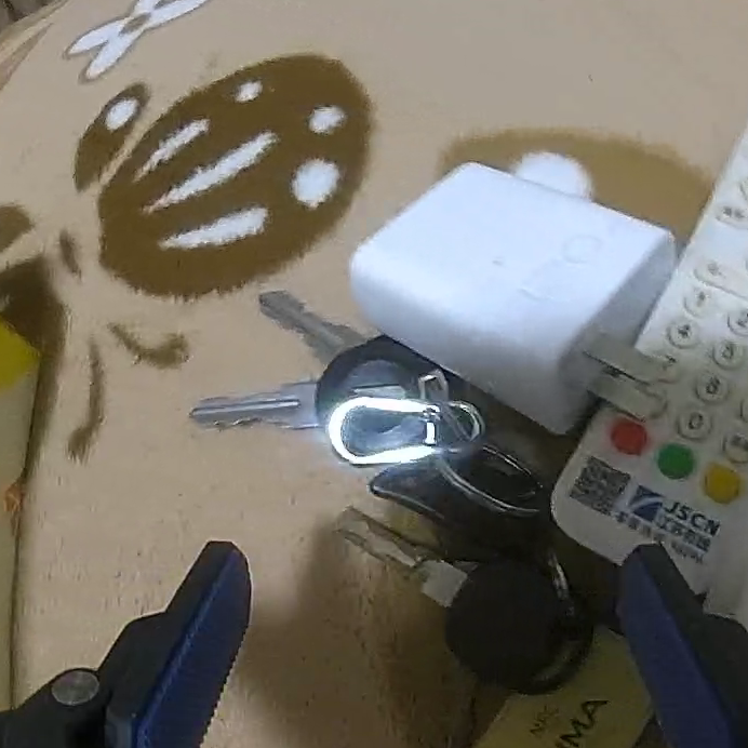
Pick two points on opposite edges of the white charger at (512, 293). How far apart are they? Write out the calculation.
Physical size ≈ 6.7 cm
Opposite edges: (369, 239), (634, 339)
Size in pixels = √((634 - 369)² + (339 - 239)²) = 283 px
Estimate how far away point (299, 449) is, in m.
0.174
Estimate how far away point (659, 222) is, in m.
0.173
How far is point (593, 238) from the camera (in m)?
0.146
